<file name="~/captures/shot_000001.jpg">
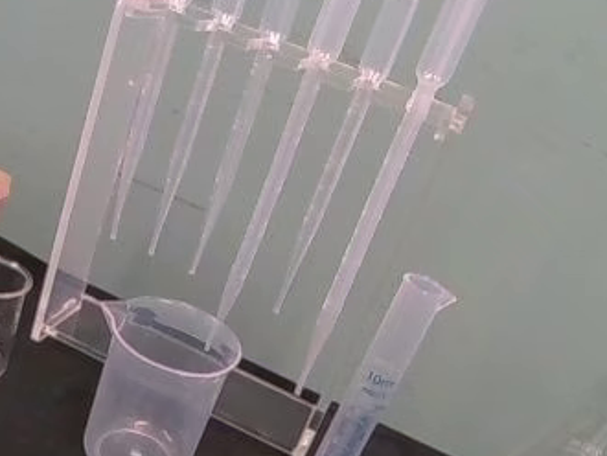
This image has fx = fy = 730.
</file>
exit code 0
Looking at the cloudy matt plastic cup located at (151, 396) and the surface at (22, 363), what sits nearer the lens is the cloudy matt plastic cup located at (151, 396).
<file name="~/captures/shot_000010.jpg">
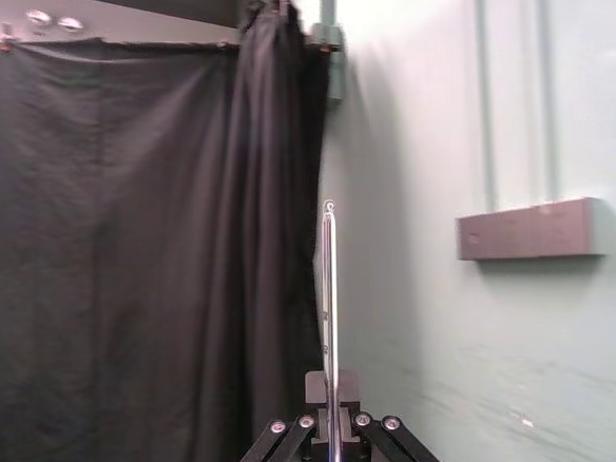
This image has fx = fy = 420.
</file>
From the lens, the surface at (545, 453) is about 68.6 centimetres away.
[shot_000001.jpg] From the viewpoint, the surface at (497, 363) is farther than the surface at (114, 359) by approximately 38.0 centimetres.
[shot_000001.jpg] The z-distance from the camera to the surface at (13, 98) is 70.4 centimetres.
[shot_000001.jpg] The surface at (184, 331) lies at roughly 31.3 centimetres from the camera.
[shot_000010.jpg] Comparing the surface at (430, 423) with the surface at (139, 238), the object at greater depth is the surface at (139, 238).
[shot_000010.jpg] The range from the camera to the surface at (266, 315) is 99.5 centimetres.
